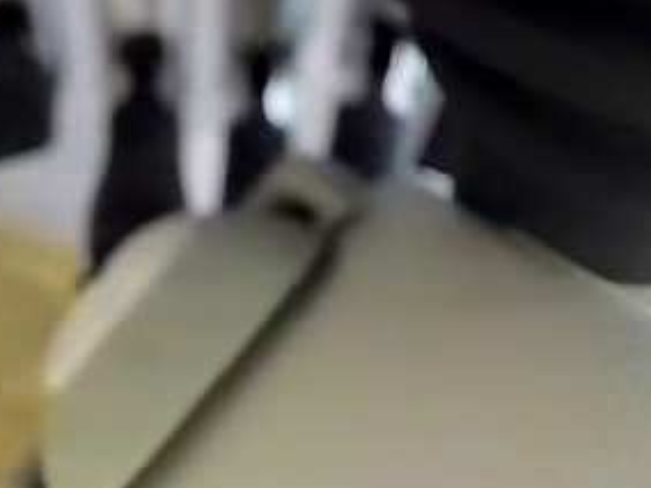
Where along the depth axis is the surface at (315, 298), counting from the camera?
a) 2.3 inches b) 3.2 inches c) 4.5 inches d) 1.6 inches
b

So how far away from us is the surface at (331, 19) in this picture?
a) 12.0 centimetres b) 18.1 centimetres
a

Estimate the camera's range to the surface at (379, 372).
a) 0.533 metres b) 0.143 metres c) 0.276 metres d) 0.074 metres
d

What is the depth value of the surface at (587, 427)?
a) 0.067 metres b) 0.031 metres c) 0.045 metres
a

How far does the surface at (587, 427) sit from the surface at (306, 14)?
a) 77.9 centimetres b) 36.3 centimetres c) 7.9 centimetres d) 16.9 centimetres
c

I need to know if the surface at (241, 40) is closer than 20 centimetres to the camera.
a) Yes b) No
a

